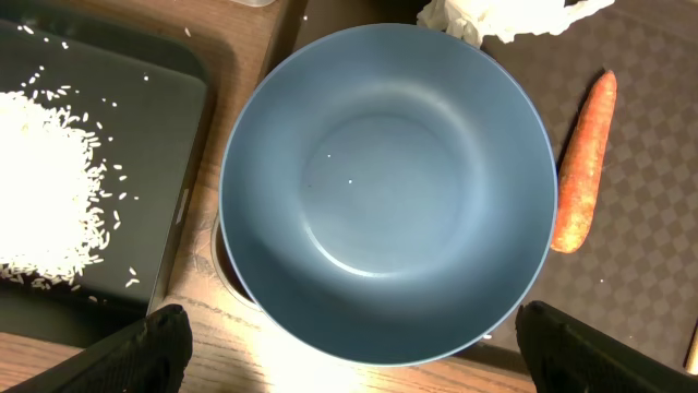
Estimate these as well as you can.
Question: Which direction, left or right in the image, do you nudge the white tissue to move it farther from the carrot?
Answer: left

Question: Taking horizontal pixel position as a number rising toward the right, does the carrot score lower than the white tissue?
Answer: no

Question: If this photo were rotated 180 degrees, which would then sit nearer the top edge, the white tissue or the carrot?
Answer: the carrot

